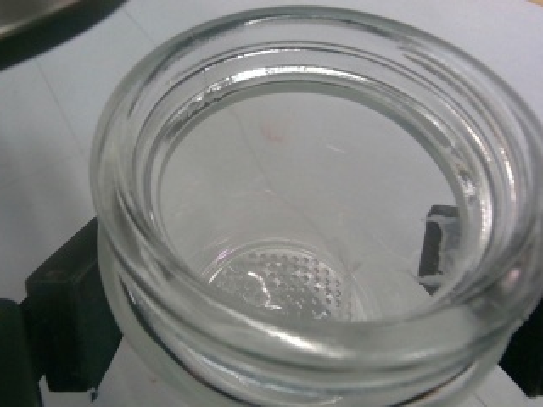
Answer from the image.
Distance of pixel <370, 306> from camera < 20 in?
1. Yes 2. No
1
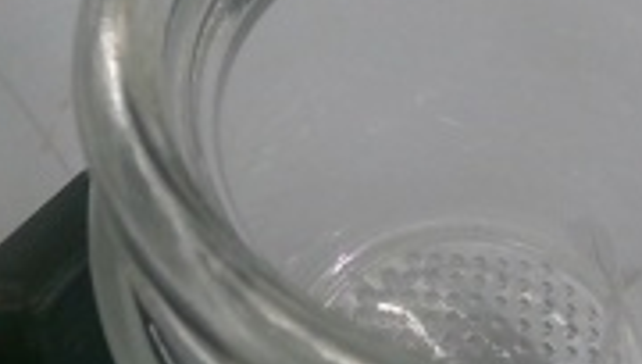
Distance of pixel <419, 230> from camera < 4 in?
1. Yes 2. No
2
